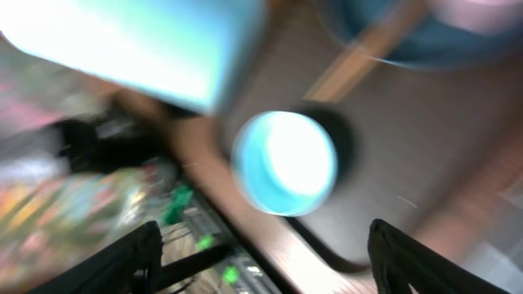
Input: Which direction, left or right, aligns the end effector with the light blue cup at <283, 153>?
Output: right
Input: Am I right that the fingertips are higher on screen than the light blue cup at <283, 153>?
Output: no
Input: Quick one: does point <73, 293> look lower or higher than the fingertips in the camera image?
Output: lower
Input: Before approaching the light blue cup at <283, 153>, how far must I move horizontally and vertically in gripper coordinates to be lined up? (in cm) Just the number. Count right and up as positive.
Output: [3.2, -8.6]
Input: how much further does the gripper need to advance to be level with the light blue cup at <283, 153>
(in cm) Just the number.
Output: 24.7
